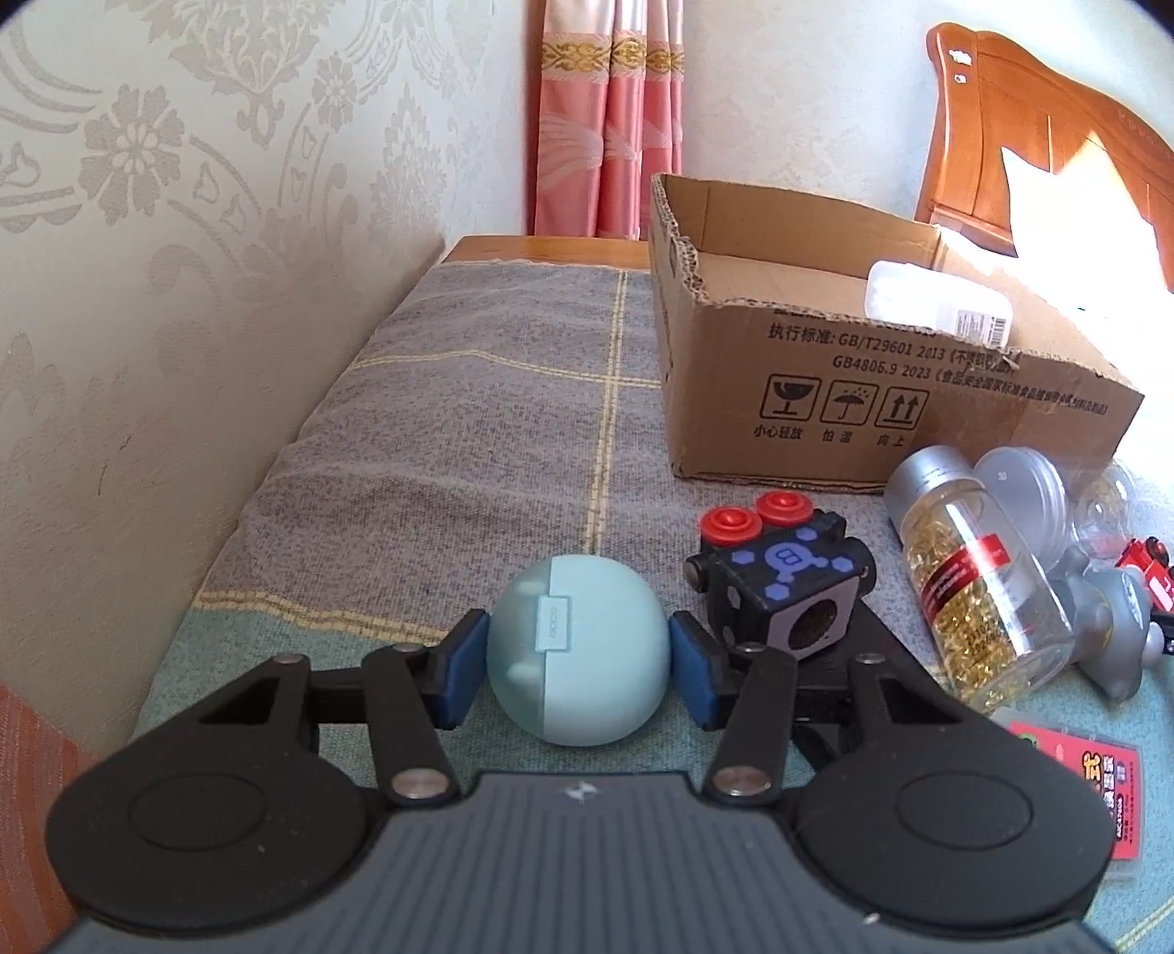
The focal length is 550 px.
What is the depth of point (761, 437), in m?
0.197
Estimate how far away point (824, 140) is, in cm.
107.8
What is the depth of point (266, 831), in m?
0.046
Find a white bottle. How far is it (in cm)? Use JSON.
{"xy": [940, 304], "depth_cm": 24.7}
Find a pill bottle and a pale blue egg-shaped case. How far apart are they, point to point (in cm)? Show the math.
Pill bottle: at (975, 578), depth ~ 13.7 cm
Pale blue egg-shaped case: at (579, 649), depth ~ 12.6 cm
Difference in the image plane ~ 12.4 cm
Depth difference = 13.7 - 12.6 = 1.1 cm
Straight-line distance = sqrt(difference in the image plane**2 + depth difference**2) = sqrt(12.4**2 + 1.1**2) = 12.4 cm
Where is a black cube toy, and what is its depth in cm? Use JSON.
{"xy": [781, 585], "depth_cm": 13.5}
